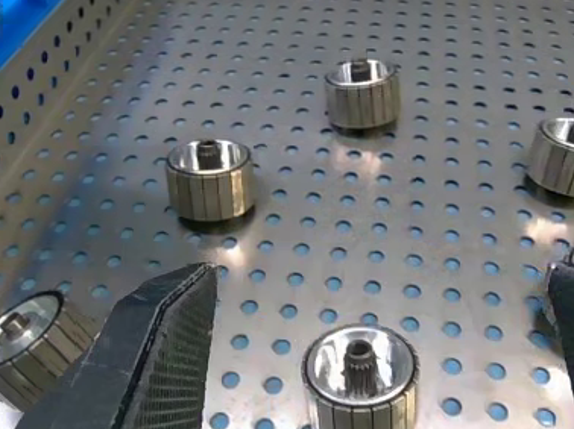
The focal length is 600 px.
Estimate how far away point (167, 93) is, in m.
0.322
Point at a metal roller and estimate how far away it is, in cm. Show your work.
Location: (360, 370)
Opposite edges: (307, 392), (415, 392)
Apparent size = 415 - 307 = 108 px
Actual size ~ 3.2 cm
Distance = focal length * actual size / apparent size = 600 * 3.2 / 108 = 17.8 cm
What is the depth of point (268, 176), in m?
0.276
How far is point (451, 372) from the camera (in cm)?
21.0
